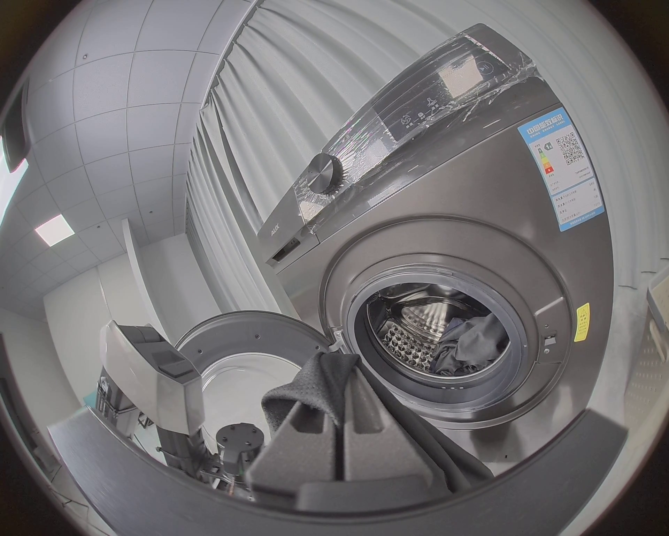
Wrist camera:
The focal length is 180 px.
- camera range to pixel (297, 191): 31.0 centimeters
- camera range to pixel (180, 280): 306.4 centimeters
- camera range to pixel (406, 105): 15.1 centimeters
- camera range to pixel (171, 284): 292.6 centimeters
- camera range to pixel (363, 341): 38.9 centimeters
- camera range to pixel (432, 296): 53.2 centimeters
